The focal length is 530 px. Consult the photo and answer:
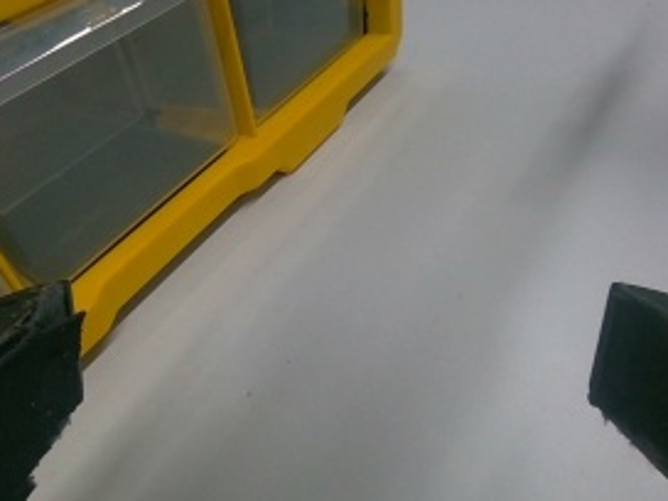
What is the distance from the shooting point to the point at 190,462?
15.4 centimetres

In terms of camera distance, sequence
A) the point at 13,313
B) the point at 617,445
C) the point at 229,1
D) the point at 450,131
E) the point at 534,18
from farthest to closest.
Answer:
the point at 534,18, the point at 450,131, the point at 229,1, the point at 617,445, the point at 13,313

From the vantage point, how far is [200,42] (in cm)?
20.5

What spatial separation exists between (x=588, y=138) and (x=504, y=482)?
0.173 m

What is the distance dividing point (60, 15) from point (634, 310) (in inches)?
6.04

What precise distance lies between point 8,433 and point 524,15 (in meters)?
0.383

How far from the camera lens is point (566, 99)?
0.281 meters

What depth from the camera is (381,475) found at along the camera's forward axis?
0.483 ft

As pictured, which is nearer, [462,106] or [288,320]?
[288,320]

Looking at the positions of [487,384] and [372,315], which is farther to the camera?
[372,315]

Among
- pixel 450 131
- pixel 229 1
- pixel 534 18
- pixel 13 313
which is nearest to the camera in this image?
pixel 13 313

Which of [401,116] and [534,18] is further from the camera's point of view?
[534,18]

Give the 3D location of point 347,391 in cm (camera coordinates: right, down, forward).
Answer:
(0.4, 4.4, 16.8)

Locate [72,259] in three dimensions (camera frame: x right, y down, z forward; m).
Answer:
(-0.091, 0.003, 0.178)

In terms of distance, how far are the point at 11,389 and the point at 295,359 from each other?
11.7cm

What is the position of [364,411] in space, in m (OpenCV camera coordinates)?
(0.009, 0.049, 0.162)

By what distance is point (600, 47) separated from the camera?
318mm

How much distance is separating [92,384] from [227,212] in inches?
3.82

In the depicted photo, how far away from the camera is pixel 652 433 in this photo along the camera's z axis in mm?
73

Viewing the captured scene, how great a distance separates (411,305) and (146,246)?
0.100 m

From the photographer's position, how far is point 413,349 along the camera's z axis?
0.581 feet

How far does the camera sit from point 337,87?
0.893ft

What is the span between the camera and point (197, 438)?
15.9 centimetres
